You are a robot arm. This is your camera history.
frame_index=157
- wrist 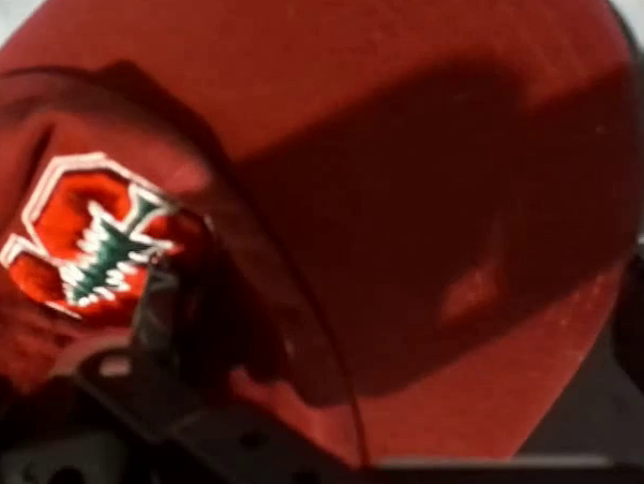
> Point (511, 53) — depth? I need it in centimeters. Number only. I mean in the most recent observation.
14.2
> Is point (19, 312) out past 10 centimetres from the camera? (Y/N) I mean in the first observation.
Y
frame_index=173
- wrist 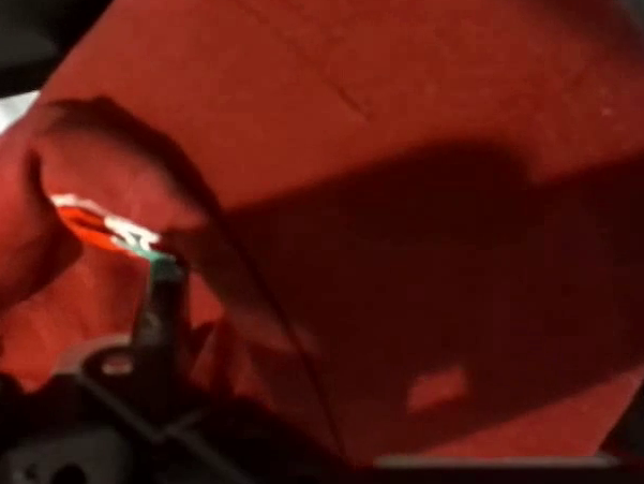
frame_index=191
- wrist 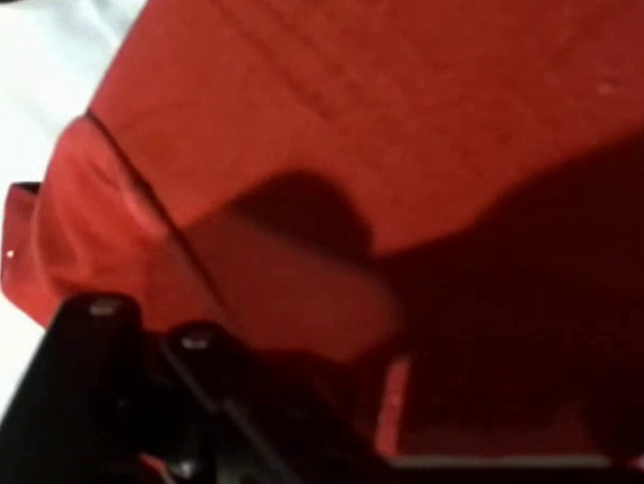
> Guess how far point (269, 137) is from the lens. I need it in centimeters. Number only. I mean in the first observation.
13.8
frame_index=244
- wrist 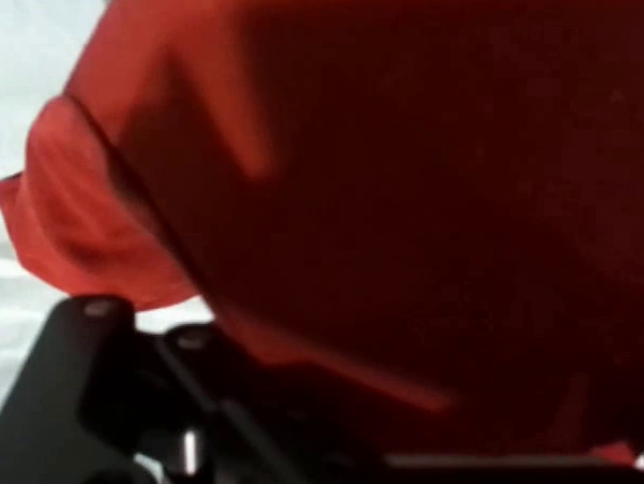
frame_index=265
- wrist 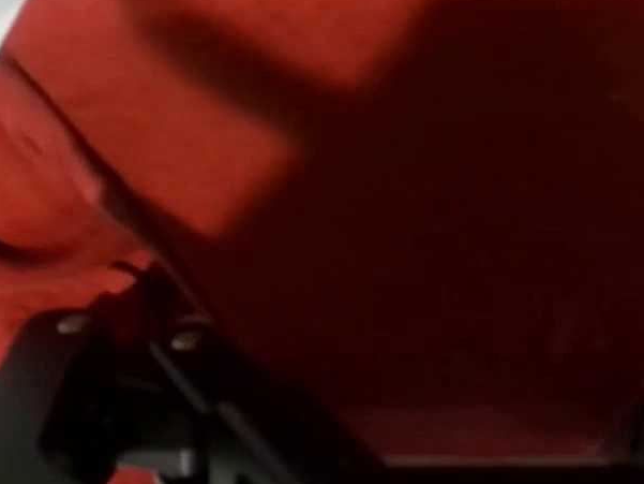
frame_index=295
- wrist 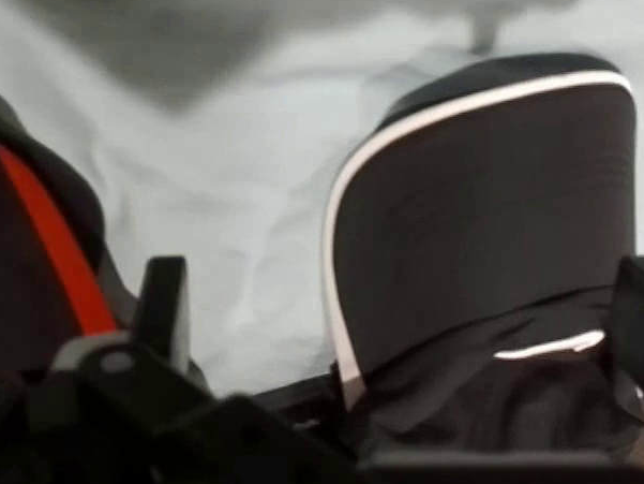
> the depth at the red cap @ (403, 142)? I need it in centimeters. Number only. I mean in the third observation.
13.1
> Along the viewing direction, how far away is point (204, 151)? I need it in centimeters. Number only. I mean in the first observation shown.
13.6
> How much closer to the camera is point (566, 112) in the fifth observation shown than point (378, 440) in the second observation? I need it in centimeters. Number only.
2.1
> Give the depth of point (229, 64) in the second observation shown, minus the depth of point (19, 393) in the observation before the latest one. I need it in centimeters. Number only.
2.5
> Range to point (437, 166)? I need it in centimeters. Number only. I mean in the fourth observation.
13.2
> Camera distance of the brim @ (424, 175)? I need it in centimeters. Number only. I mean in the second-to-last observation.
12.7
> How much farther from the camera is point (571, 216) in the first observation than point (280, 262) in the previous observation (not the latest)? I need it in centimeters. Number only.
2.1
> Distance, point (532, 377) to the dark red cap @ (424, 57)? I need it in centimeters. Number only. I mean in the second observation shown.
6.1
